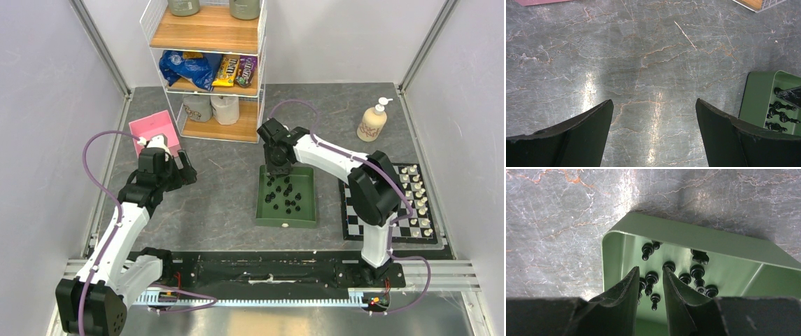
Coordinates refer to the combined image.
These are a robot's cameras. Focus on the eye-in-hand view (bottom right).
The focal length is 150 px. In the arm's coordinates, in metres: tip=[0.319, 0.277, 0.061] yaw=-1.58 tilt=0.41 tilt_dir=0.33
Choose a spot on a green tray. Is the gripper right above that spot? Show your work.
Green tray: pixel (700, 244)
Going straight down, the gripper lands at: (656, 250)
Offset right in the picture ≈ 0.044 m
Offset up in the picture ≈ 0.033 m
Picture right, in the arm's axes = (cos(yaw), sin(yaw)) = (cos(-1.58), sin(-1.58)) = (-0.009, -1.000)
Picture up, in the arm's axes = (-sin(yaw), cos(yaw)) = (1.000, -0.009)
Move = offset right × picture right + offset up × picture up = 0.044 × (-0.009, -1.000) + 0.033 × (1.000, -0.009) = (0.033, -0.044) m
Goal = tip + move = (0.319, 0.277) + (0.033, -0.044) = (0.352, 0.233) m
Length of the move = √(0.033² + (-0.044)²) = 0.055 m
Lined up (within 0.02 m)? 0.055 ≥ 0.02, so no
